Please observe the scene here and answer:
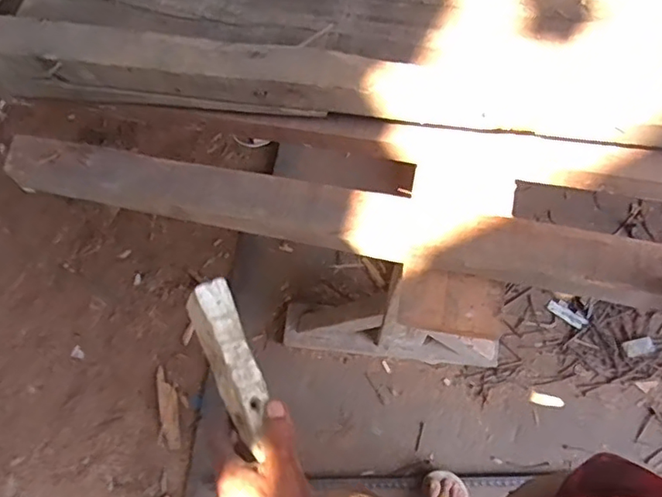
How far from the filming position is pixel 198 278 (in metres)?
1.419

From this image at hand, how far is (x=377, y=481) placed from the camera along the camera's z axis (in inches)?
47.85

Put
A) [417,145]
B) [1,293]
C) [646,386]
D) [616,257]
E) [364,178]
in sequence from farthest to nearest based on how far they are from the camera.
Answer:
[1,293]
[646,386]
[364,178]
[417,145]
[616,257]

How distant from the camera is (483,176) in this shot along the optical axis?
648 mm

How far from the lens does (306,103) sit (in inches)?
24.07

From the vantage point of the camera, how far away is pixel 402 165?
66.7cm

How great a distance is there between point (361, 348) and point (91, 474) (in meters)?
0.672

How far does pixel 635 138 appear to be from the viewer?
1.915ft

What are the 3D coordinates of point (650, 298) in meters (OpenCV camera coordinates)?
(0.313, 0.049, 0.557)

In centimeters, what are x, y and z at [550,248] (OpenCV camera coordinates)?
(22.2, 0.0, 57.7)

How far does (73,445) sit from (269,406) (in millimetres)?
1001

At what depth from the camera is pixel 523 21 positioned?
0.668 m

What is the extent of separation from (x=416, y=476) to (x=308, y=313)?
0.426m

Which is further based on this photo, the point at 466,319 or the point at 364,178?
the point at 364,178

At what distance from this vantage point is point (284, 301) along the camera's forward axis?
1.366 meters

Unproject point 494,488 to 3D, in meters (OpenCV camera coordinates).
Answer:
(0.343, 0.503, 1.189)

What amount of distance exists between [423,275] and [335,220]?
112 millimetres

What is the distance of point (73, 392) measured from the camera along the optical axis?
1338 mm

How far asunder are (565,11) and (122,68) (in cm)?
49.3

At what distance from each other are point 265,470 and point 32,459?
106.6cm

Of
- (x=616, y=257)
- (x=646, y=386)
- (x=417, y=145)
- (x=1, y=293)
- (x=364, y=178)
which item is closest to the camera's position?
(x=616, y=257)

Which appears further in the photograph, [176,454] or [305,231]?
[176,454]

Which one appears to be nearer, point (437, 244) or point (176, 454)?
point (437, 244)
